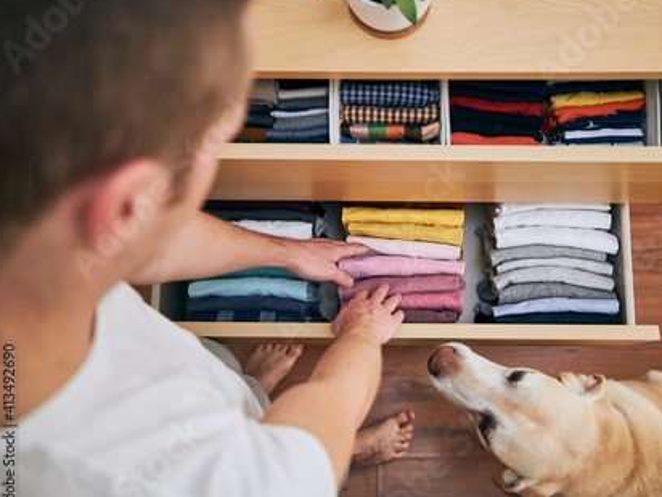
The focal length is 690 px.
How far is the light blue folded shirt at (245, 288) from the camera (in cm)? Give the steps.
Endpoints: (188, 286), (317, 290)
Actual span ≈ 30.6 cm
Span in pixels = √((317 − 188)² + (290 − 286)²) = 129 px
Depth = focal length × actual span / span in pixels = 690 × 30.6 / 129 = 163.7 cm
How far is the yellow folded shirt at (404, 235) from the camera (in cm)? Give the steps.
Endpoints: (346, 230), (463, 237)
Actual span ≈ 28.2 cm
Span in pixels = √((463 − 346)² + (237 − 230)²) = 117 px
Depth = focal length × actual span / span in pixels = 690 × 28.2 / 117 = 166.3 cm
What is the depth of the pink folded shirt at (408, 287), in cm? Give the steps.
Endpoints: (338, 290), (463, 279)
Actual span ≈ 29.9 cm
Span in pixels = √((463 − 338)² + (290 − 279)²) = 125 px
Depth = focal length × actual span / span in pixels = 690 × 29.9 / 125 = 165.0 cm
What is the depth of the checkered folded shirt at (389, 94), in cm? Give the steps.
Endpoints: (339, 94), (439, 94)
Actual span ≈ 22.2 cm
Span in pixels = 439 − 339 = 100 px
Depth = focal length × actual span / span in pixels = 690 × 22.2 / 100 = 153.2 cm
